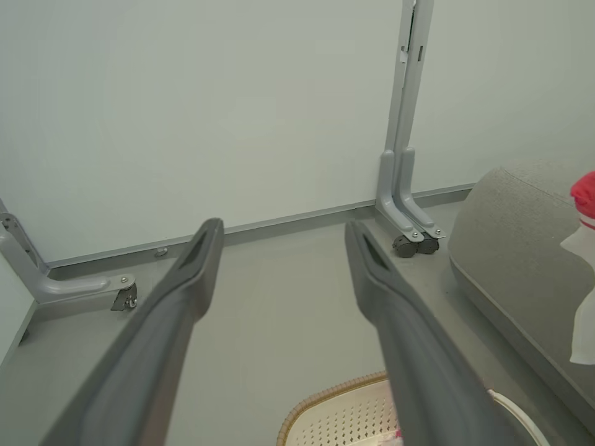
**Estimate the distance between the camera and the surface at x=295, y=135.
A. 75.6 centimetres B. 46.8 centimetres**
A. 75.6 centimetres

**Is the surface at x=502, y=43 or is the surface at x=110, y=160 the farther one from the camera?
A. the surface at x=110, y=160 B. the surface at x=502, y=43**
B. the surface at x=502, y=43

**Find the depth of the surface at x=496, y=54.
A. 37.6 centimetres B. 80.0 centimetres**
B. 80.0 centimetres

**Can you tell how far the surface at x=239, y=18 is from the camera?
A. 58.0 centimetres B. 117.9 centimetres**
A. 58.0 centimetres

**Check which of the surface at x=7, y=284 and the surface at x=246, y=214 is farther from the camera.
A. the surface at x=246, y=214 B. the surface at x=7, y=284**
A. the surface at x=246, y=214

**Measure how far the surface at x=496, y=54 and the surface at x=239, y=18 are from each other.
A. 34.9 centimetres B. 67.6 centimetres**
B. 67.6 centimetres

